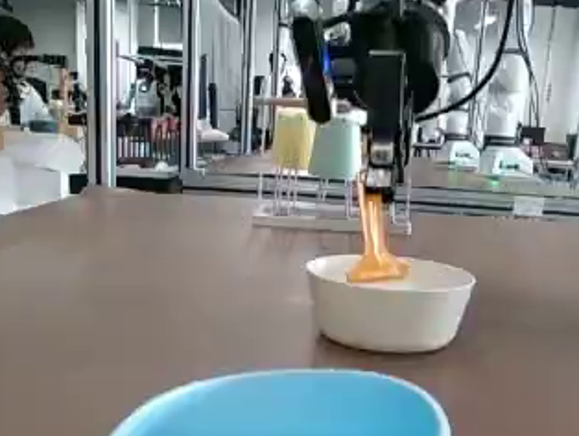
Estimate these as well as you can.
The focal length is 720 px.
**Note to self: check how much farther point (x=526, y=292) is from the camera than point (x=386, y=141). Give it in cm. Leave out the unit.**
8.9

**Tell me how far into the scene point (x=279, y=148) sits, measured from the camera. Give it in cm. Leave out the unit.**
112.8

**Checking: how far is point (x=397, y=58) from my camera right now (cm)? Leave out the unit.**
59.2

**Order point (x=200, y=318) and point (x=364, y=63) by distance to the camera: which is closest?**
point (x=200, y=318)

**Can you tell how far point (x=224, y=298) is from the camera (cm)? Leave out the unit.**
58.8

